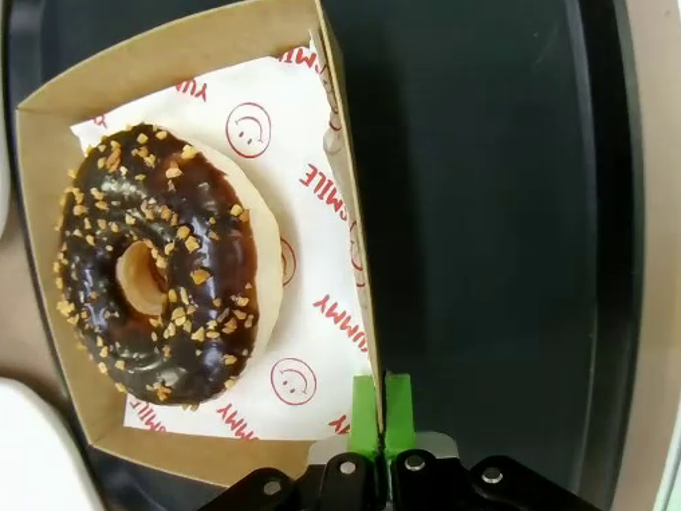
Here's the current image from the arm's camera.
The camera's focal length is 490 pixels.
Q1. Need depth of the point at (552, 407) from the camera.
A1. roughly 17.1cm

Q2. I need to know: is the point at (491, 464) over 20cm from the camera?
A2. no

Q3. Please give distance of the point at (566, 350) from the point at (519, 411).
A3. roughly 3.1cm

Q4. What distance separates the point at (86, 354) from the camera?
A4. roughly 16.9cm

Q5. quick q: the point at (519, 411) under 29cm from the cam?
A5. yes

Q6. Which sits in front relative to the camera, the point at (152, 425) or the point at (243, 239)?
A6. the point at (243, 239)

